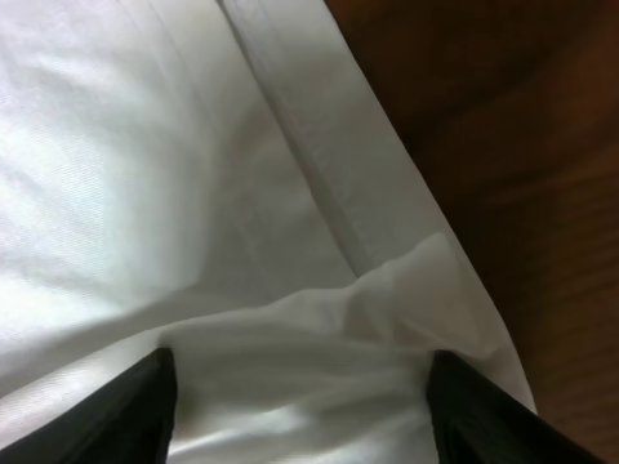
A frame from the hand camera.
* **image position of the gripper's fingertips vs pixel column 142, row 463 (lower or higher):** Higher.
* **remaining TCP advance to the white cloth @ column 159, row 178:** 0.8 inches.
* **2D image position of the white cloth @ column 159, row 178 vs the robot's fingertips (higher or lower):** Higher.
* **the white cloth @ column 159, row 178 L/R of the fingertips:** Left.
